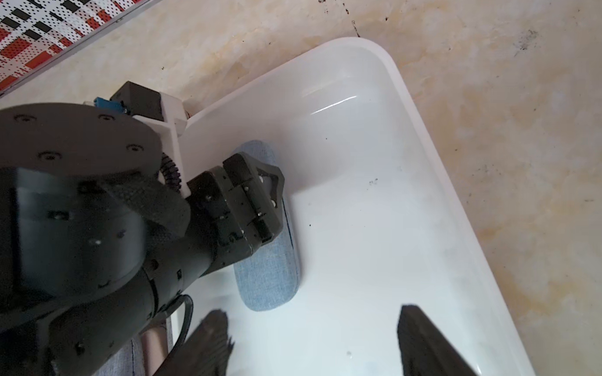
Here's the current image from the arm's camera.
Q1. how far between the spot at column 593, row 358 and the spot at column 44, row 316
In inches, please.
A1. 13.2

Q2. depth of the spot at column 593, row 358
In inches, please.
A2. 8.5

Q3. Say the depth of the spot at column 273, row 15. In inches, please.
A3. 15.9

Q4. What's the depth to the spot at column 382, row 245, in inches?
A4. 10.9

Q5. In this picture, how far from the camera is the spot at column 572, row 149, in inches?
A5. 9.5

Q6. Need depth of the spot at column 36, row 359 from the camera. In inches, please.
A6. 5.2

